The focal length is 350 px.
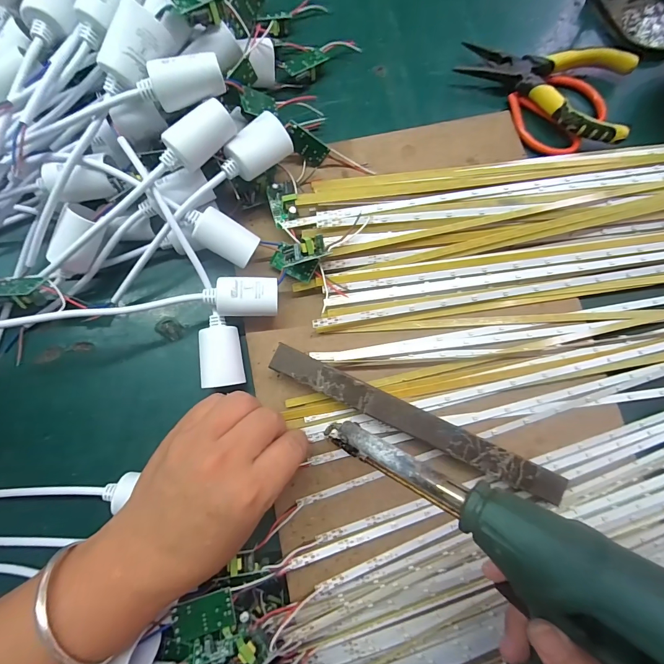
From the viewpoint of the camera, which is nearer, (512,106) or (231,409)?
(231,409)

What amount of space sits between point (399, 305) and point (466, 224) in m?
0.081

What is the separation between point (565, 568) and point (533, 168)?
0.276 meters

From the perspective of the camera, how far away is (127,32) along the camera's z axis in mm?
212

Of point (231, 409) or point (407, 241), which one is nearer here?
point (231, 409)

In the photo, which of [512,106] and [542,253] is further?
[512,106]

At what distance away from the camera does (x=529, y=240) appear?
27.6cm

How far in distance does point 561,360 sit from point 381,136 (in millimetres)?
236

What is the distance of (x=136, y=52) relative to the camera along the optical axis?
0.708 ft

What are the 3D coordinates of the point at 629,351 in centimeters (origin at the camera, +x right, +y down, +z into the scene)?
(22.6, 1.5, 26.6)

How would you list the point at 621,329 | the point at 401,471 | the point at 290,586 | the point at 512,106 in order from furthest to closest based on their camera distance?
the point at 512,106 > the point at 621,329 > the point at 290,586 > the point at 401,471

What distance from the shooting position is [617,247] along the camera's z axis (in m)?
0.277

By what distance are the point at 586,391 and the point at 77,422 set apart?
15.14 inches

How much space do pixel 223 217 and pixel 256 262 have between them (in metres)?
0.044

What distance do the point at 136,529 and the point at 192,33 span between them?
323mm

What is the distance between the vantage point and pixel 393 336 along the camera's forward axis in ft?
0.894

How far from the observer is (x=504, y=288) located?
0.276m

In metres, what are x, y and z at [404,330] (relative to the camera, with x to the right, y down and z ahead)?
(0.057, -0.001, 0.274)

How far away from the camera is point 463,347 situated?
271 mm

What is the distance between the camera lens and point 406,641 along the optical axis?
0.231 meters

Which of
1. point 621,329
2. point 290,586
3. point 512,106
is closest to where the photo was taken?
point 290,586

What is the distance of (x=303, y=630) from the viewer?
8.69 inches

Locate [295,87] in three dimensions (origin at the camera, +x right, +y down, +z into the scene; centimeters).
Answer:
(-3.3, -22.1, 31.7)
